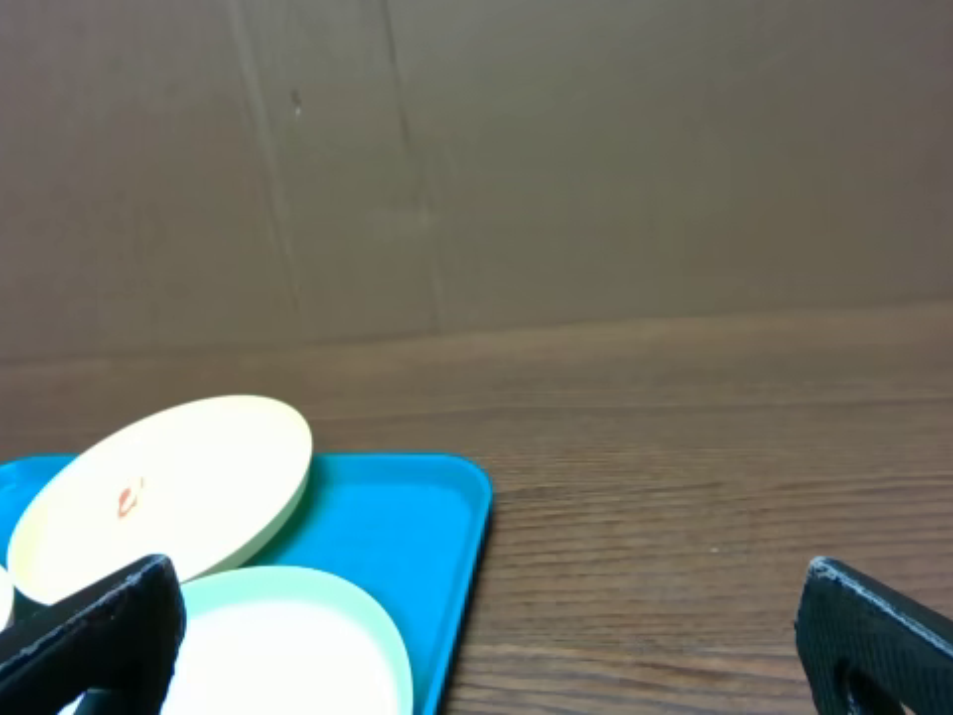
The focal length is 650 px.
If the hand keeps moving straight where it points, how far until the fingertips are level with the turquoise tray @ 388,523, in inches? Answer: 9.5in
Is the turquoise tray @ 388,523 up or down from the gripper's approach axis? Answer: down
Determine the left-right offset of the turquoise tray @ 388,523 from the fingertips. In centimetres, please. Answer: 6.2cm left
